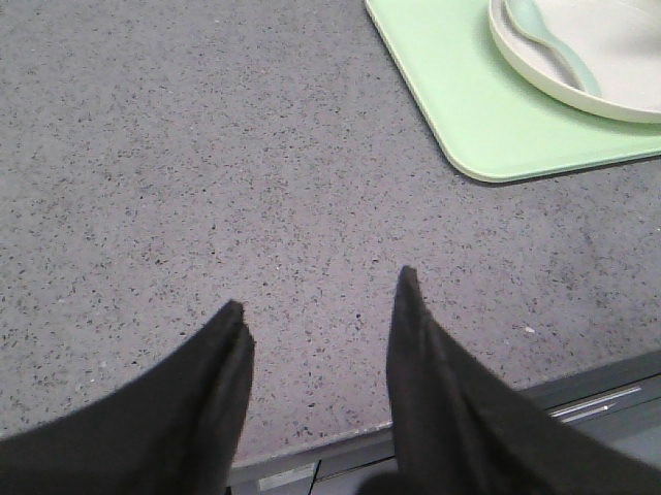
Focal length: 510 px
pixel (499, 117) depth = 41 centimetres
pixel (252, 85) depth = 41 centimetres
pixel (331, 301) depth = 31 centimetres
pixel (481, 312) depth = 31 centimetres
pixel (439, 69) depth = 44 centimetres
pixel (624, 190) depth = 38 centimetres
